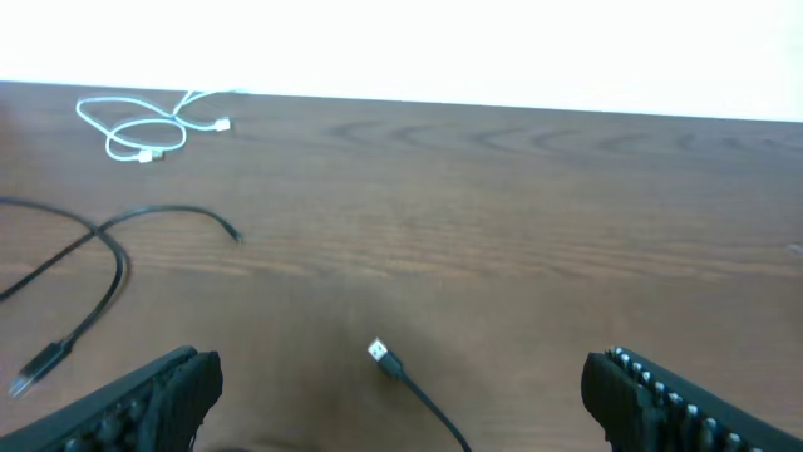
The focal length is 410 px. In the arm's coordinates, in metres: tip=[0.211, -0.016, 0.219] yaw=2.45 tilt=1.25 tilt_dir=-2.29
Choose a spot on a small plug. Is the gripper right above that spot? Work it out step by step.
Small plug: pixel (54, 353)
Where the gripper would land: below the picture
Error right in the picture ≈ -0.250 m
Error up in the picture ≈ 0.109 m
Picture right, in the arm's axes = (cos(yaw), sin(yaw)) = (cos(2.45), sin(2.45)) = (-0.770, 0.638)
Picture up, in the arm's axes = (-sin(yaw), cos(yaw)) = (-0.638, -0.770)
Move = error right × picture right + error up × picture up = -0.250 × (-0.770, 0.638) + 0.109 × (-0.638, -0.770) = (0.123, -0.243) m
New position = tip + move = (0.211, -0.016) + (0.123, -0.243) = (0.334, -0.259) m
Length of the move = √(0.123² + (-0.243)²) = 0.272 m
Lined up (within 0.02 m)? 0.272 ≥ 0.02, so no
